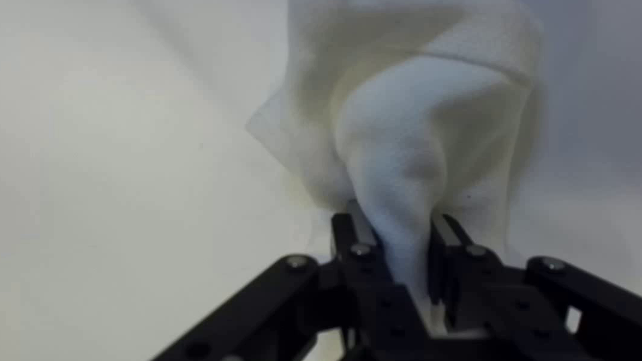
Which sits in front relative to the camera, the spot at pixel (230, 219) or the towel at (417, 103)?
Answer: the towel at (417, 103)
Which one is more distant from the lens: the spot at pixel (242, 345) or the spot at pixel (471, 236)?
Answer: the spot at pixel (471, 236)
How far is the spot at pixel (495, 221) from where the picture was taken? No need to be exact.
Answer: roughly 17 centimeters
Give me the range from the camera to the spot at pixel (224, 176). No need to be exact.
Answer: roughly 21 centimeters
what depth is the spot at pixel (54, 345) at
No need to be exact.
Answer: roughly 29 centimeters
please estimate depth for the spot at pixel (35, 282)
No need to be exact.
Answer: roughly 27 centimeters
